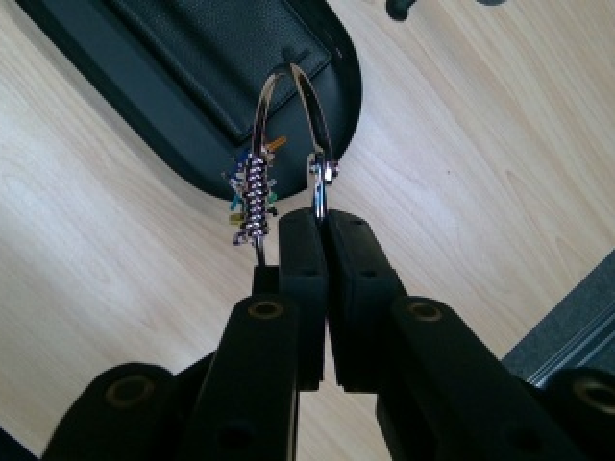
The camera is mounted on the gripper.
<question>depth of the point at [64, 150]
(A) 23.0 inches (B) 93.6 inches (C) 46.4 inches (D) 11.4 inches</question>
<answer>(D)</answer>
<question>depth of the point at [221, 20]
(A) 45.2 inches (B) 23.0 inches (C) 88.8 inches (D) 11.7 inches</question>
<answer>(D)</answer>
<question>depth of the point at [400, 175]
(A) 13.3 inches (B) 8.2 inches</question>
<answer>(A)</answer>
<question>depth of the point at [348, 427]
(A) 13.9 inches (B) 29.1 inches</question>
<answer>(A)</answer>
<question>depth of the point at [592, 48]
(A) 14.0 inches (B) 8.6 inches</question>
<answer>(A)</answer>
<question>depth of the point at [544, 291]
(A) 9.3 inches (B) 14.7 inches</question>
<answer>(B)</answer>
